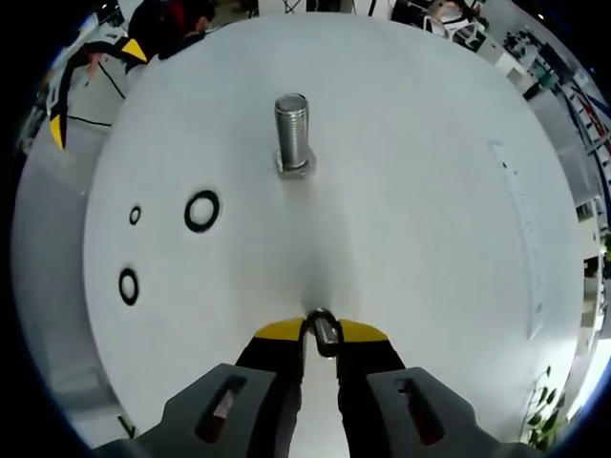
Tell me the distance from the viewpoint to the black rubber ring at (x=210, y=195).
Around 148 mm.

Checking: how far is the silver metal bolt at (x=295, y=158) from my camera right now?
132 mm.

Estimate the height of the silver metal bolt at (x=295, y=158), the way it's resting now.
I'd say 66 mm.

